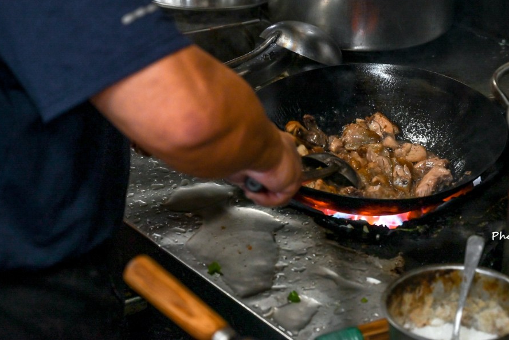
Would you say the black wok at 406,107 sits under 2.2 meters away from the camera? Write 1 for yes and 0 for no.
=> 1
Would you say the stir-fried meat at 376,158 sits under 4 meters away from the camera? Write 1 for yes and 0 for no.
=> 1
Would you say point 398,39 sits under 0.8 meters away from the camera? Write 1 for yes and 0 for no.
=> 0
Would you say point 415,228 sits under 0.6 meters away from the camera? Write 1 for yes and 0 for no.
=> 0
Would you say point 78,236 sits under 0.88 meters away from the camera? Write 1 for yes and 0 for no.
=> 0
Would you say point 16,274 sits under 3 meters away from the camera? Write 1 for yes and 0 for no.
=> 1
